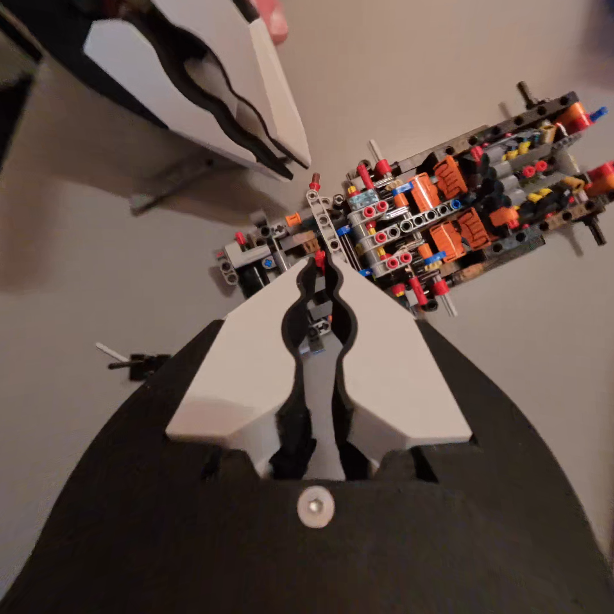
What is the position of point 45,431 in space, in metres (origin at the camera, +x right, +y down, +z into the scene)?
(-0.162, 0.076, 0.208)

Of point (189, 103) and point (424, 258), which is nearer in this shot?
point (189, 103)

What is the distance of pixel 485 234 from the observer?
17.4 centimetres

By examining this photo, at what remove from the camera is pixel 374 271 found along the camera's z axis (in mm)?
178

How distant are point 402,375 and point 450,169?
0.152 metres

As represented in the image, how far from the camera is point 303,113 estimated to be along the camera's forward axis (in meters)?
0.212

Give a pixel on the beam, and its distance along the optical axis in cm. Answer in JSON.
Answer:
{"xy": [324, 218], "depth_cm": 18.7}

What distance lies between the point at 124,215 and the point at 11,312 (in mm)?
93

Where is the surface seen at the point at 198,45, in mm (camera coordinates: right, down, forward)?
(-56, -136, 157)

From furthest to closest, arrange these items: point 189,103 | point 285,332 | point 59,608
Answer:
point 189,103, point 285,332, point 59,608

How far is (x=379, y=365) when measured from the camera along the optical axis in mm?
80

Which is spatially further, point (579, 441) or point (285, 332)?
point (579, 441)

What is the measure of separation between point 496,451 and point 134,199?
0.230 m

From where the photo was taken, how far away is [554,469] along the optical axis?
0.192ft

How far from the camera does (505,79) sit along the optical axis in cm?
20.9

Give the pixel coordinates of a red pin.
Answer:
(320, 259)

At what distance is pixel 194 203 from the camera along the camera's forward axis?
21.2cm

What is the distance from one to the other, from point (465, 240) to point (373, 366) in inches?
5.85

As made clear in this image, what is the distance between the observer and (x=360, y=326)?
9.2 centimetres
